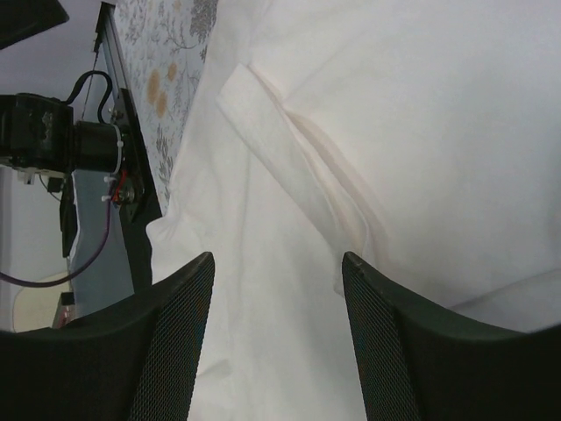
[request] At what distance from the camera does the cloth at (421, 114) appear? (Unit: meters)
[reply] 0.145m
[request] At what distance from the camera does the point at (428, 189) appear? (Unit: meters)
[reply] 0.142m
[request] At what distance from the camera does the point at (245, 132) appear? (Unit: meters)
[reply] 0.222m
